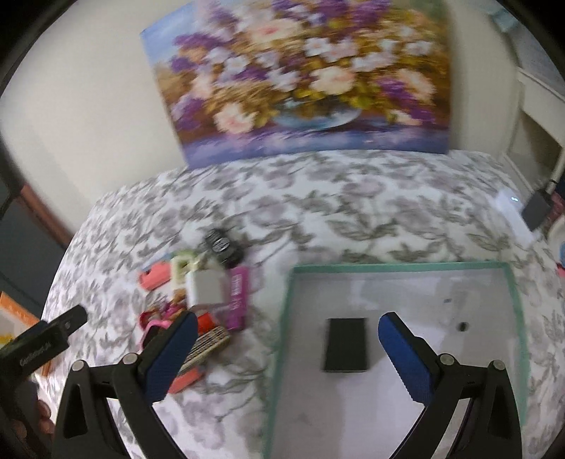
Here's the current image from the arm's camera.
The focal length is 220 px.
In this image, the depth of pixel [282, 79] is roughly 0.301 m.
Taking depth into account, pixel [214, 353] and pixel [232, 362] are 0.025 m apart.
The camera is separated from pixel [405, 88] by 0.267 m.
